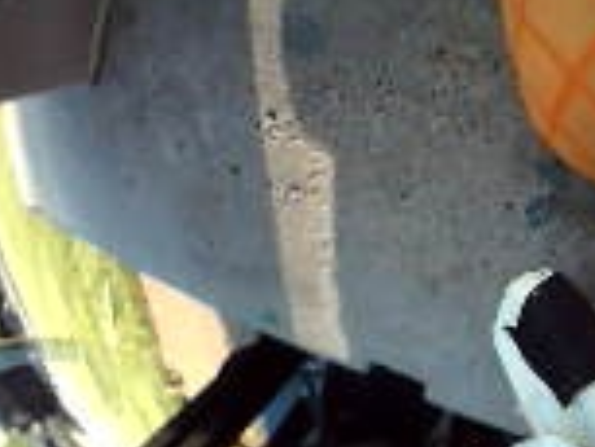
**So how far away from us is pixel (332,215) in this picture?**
Approximately 14.0 cm

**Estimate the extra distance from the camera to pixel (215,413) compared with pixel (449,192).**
Approximately 11.9 cm

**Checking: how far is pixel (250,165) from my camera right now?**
Approximately 15.8 cm

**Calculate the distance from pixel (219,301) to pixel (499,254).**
Approximately 18.9 cm

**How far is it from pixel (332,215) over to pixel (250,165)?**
Approximately 5.1 cm

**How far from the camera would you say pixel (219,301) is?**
Approximately 22.0 cm

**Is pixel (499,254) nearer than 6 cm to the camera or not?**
No

